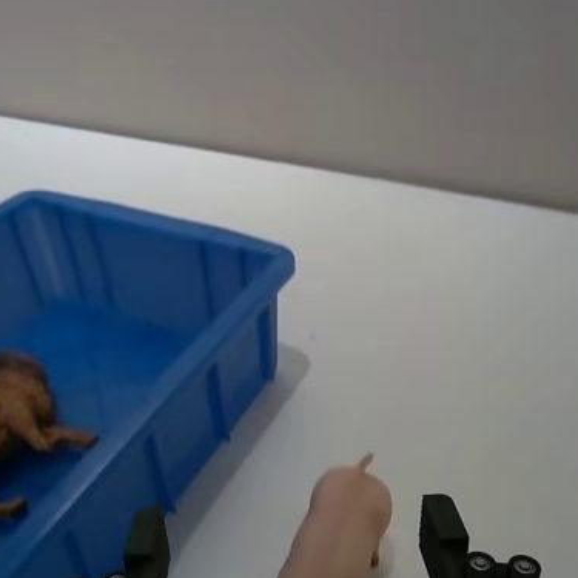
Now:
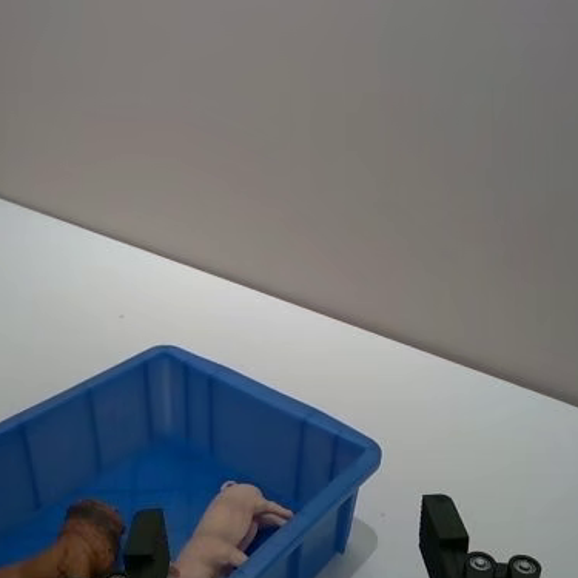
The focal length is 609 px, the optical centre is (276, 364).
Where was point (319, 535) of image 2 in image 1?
[241, 361]
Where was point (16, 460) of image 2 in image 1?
out of view
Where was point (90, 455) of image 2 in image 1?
out of view
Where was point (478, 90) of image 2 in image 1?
out of view
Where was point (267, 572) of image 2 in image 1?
[178, 399]
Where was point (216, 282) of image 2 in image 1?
[97, 138]
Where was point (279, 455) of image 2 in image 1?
[186, 290]
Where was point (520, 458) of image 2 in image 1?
[451, 258]
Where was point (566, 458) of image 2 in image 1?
[498, 251]
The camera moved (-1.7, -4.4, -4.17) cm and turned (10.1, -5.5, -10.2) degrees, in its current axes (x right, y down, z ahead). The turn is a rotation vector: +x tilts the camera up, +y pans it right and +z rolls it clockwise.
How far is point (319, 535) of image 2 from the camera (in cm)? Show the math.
Match in image 1: (241, 361)
Lens distortion: small
Without the rotation = (241, 361) rotated by (-10.1, 5.5, 10.2) degrees = (291, 468)
Parallax in y = 468 - 535 = -67 px
Pixels from centre = 468 - 364 = 104 px
Depth = (focal length · move down - pixels from centre · move ahead) / parallax = (609 · (-4.4) - 104 · (-4.17)) / (-67) = (-2679.6 - (-433.68)) / (-67) = -2245.92 / (-67) = 33.5 cm
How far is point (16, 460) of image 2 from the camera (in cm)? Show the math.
Match in image 1: out of view, so can't triangulate
Depth ≈ 34.4 cm
